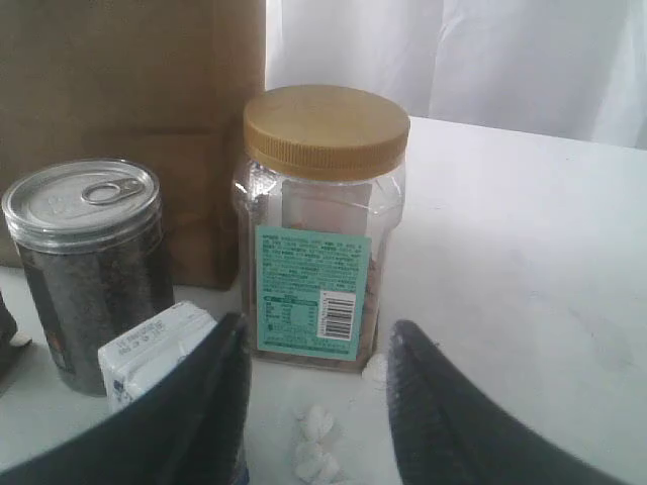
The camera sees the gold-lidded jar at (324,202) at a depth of 25.7 centimetres.
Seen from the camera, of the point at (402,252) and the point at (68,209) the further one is the point at (402,252).
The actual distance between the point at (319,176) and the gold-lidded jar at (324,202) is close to 1.5 centimetres.
